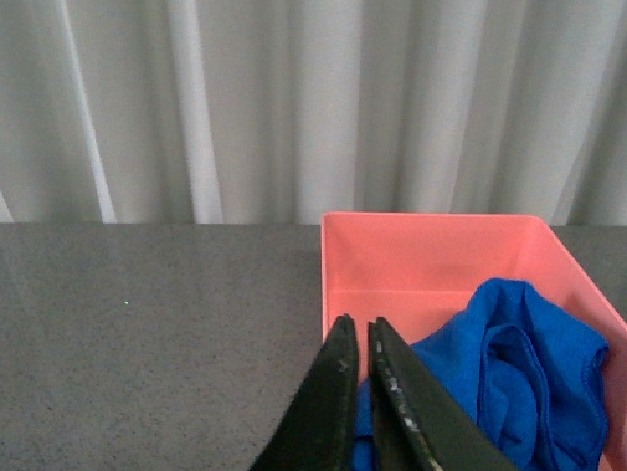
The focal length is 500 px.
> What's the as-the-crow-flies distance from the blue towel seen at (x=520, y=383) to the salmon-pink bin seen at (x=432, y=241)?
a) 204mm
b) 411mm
a)
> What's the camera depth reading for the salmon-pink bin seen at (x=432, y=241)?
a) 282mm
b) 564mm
b)
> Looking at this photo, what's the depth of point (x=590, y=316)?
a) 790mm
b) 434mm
b)
